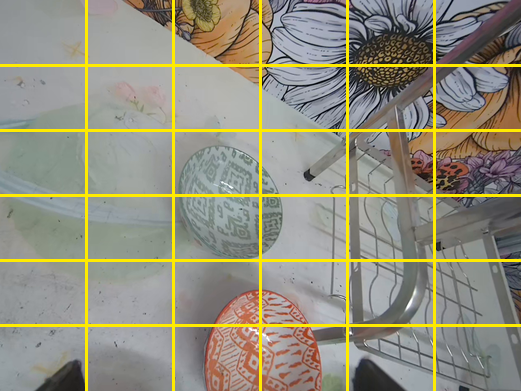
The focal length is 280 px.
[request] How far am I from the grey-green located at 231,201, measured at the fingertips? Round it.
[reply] 10 inches
